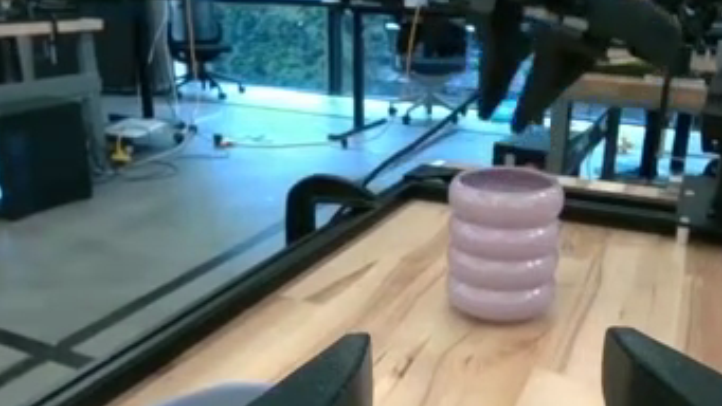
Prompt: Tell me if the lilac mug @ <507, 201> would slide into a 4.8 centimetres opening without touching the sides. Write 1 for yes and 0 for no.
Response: 0

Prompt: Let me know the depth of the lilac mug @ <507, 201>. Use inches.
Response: approx. 20.1 inches

